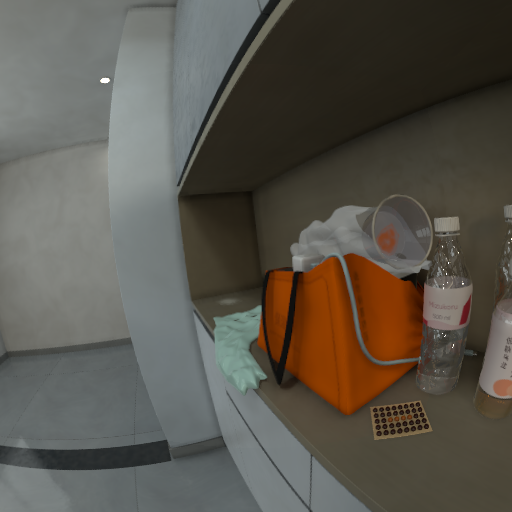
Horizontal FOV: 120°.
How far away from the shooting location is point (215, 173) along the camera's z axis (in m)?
0.649

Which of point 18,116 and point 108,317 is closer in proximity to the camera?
point 18,116

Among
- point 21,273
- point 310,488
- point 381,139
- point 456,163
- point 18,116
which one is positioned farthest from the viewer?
point 21,273

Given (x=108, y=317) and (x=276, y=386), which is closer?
(x=276, y=386)

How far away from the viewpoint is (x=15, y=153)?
165.6cm

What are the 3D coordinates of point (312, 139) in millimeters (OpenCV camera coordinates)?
(117, -242, 459)

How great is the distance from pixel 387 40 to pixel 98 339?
3.129 meters

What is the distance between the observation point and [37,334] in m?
1.967

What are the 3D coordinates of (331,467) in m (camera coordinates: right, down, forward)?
(0.072, 0.201, 0.163)

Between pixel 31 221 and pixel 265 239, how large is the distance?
9.190 ft

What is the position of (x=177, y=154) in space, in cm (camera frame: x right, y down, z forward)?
(-27.6, -35.7, 78.0)

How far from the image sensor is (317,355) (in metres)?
0.292

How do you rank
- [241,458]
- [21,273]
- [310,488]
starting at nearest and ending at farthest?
[310,488] < [241,458] < [21,273]

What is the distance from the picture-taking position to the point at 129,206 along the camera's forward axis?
0.829 metres

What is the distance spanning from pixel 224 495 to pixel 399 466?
1009mm

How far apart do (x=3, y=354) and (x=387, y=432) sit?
3671 mm

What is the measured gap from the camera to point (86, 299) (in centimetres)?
225.0

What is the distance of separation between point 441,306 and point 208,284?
82.3 centimetres

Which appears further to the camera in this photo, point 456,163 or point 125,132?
point 125,132

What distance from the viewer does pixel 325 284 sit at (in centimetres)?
28.9

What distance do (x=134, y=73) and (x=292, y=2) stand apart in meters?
1.068

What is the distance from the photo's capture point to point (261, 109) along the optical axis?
1.041 ft

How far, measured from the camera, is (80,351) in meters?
2.177
